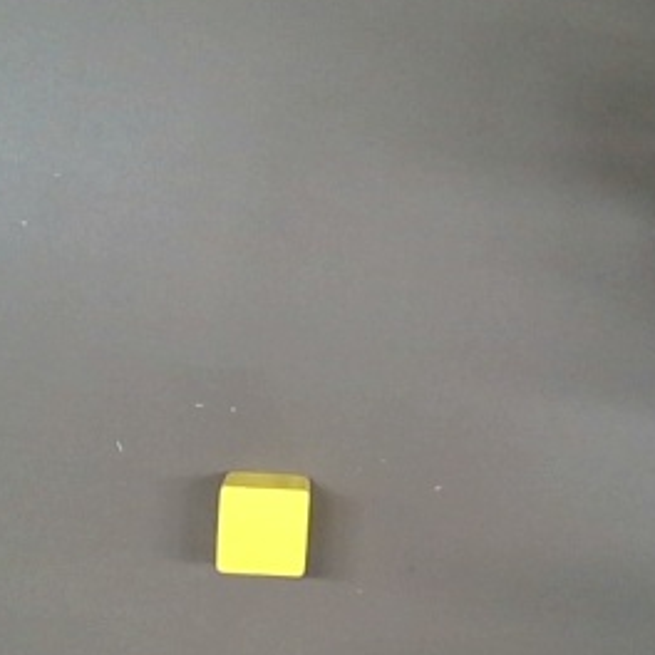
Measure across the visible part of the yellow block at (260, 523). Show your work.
Real span ≈ 4.9 cm
Edge pixels: (220, 521), (309, 527)
Span in the image = √((309 - 220)² + (527 - 521)²) = 89 px
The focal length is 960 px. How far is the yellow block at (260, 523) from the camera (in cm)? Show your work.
Distance from the camera = focal length · real span / span in the image = 960 · 4.9 / 89 = 52.9 cm
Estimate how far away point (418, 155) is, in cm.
55.3
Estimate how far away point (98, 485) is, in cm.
57.9
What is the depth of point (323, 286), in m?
0.563
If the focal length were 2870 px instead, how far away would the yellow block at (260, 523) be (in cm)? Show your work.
Distance from the camera = focal length · real span / span in the image = 2870 · 4.9 / 89 = 158.0 cm
